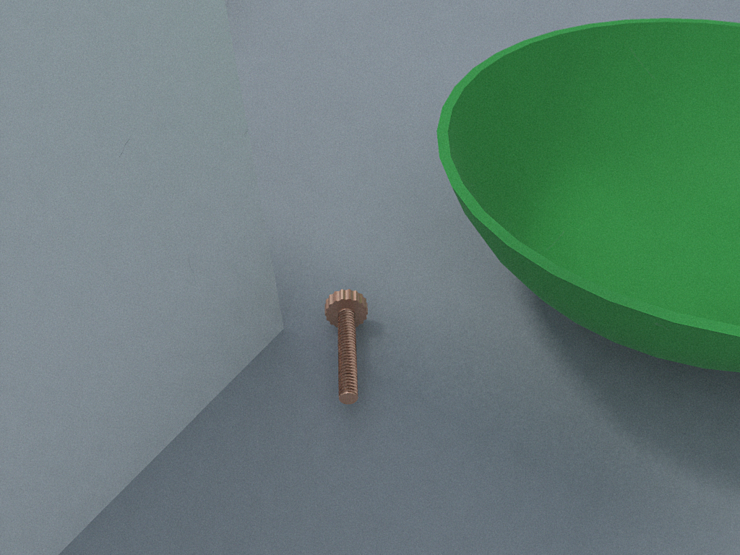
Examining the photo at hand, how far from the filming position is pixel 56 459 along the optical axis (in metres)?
0.150

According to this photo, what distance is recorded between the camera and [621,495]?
0.165 m

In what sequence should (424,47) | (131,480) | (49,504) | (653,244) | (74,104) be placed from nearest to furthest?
(74,104) < (49,504) < (131,480) < (653,244) < (424,47)

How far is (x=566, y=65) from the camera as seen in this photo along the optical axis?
0.243 m

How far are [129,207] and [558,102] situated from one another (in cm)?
15.6

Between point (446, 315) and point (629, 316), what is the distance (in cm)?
6.8

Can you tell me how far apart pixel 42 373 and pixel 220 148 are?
59 millimetres

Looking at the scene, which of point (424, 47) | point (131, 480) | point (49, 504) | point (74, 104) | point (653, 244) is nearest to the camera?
point (74, 104)

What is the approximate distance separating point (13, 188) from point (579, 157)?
0.182 meters

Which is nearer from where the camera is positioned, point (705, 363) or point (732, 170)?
point (705, 363)

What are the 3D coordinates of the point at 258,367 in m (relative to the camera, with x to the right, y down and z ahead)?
(-0.030, 0.024, 0.198)

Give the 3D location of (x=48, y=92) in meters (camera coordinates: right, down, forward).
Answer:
(-0.052, -0.030, 0.119)

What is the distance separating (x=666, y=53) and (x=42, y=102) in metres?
0.204

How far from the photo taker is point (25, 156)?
0.119 m

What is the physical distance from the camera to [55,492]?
0.501ft

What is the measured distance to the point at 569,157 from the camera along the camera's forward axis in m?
0.244

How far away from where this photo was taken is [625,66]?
0.247 metres

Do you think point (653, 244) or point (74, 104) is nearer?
point (74, 104)

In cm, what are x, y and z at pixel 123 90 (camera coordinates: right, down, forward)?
(-4.4, -3.4, 13.1)

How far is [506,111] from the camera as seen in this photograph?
232mm

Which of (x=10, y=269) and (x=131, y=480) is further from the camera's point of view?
(x=131, y=480)

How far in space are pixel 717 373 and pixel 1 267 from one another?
16.9 centimetres

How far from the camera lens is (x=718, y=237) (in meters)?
0.223
